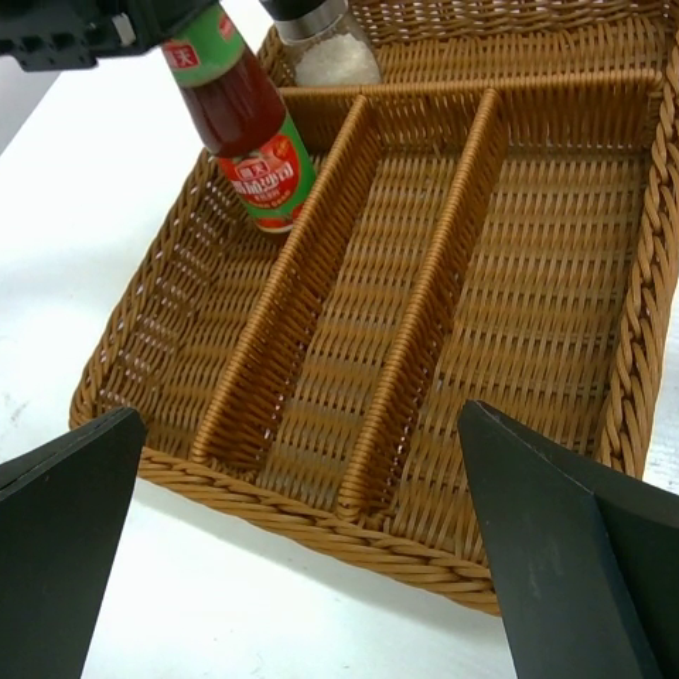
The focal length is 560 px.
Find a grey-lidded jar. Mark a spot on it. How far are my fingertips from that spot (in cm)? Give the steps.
Where the fingertips would meet: pixel (299, 416), depth ~ 14.9 cm
Grey-lidded jar: pixel (330, 50), depth ~ 37.4 cm
Ahead = object depth - fingertip depth = 37.4 - 14.9 = 22.5 cm
Right of the fingertips ~ 1.3 cm
Down from the fingertips ~ -21.8 cm
Distance = sqrt(ahead**2 + right**2 + down**2) = sqrt(22.5**2 + 1.3**2 + (-21.8)**2) = 31.4 cm
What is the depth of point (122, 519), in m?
0.13
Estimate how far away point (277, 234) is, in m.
0.37
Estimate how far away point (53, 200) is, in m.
0.56
